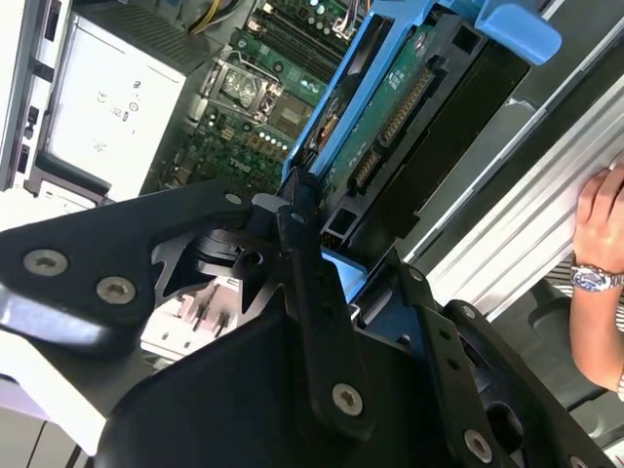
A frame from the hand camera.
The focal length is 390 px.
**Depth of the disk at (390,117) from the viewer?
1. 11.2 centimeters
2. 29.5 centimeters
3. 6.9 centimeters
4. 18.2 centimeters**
1

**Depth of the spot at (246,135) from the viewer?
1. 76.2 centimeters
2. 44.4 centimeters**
2

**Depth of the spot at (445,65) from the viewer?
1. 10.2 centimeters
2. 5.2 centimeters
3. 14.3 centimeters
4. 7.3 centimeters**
1

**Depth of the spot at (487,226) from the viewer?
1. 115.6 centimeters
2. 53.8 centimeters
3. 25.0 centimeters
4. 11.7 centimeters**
2

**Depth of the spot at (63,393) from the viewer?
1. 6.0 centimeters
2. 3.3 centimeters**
1

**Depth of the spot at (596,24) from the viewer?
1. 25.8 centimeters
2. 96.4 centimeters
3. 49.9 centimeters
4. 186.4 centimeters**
1

